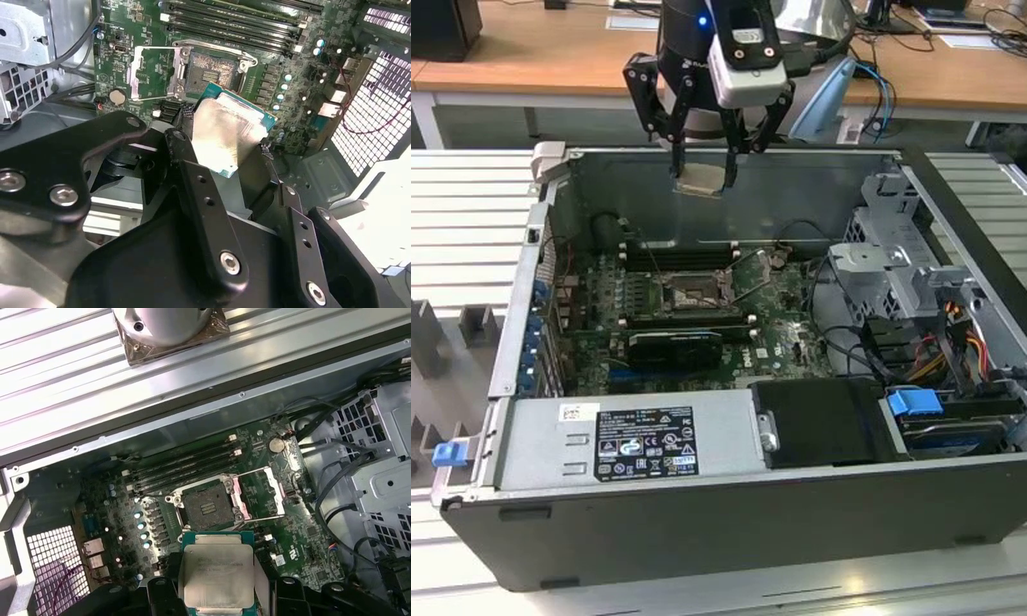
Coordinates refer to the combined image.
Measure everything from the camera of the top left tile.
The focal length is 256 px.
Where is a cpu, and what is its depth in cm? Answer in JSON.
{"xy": [228, 138], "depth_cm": 14.4}
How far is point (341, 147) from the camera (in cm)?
29.8
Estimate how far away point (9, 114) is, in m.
0.267
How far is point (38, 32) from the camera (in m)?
0.215
